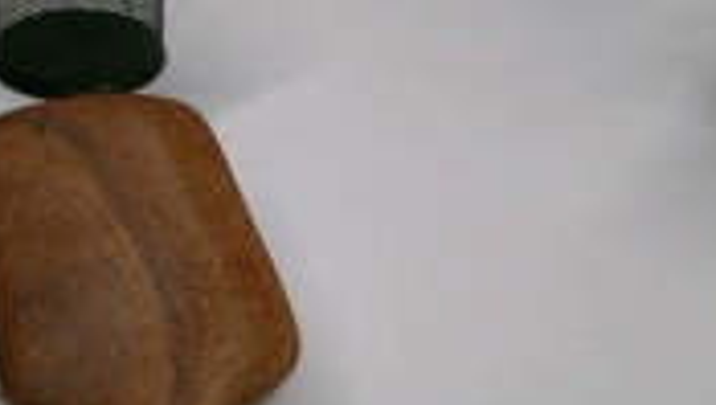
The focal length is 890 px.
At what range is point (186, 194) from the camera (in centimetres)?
26.6

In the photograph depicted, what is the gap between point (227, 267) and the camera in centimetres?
24.8

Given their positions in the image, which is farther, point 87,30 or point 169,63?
point 169,63

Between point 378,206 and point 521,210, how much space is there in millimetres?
57

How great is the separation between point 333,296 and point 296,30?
0.666ft

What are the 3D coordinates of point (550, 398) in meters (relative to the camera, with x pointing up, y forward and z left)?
(-0.060, 0.284, -0.058)

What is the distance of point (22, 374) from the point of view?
21.6 centimetres

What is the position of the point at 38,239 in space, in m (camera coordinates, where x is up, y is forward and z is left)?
(-0.010, 0.243, 0.090)

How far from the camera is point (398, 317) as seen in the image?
30.2 centimetres

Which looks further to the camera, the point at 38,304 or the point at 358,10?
the point at 358,10

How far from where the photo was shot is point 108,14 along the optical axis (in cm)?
36.5

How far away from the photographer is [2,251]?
24.1 centimetres

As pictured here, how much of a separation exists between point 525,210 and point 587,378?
0.087 m

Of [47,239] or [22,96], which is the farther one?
[22,96]

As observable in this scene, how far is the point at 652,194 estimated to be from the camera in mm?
386

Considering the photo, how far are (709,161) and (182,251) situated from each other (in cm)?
26.5

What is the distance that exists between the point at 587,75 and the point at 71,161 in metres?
0.292

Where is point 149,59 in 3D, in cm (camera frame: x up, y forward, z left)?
(6.6, 39.7, 9.6)

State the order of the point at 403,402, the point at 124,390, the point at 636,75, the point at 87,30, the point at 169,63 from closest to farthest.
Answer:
the point at 124,390
the point at 403,402
the point at 87,30
the point at 169,63
the point at 636,75

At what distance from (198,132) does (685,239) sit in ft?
0.644

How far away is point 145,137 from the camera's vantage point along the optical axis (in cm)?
27.9

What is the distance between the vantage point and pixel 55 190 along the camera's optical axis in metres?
0.256

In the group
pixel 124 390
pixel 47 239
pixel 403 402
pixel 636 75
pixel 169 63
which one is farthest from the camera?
pixel 636 75
